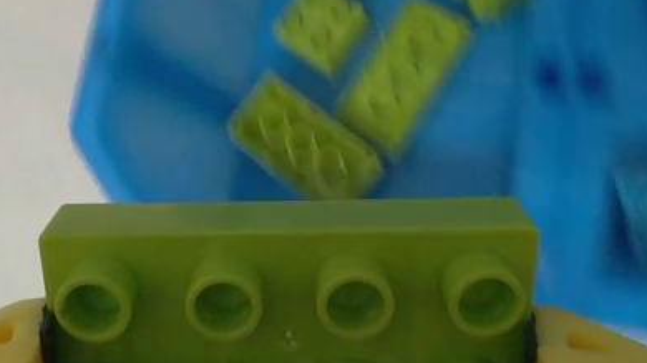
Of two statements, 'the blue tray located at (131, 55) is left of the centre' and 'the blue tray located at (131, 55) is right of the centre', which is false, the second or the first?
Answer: the second
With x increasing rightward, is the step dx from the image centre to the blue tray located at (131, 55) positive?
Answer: no
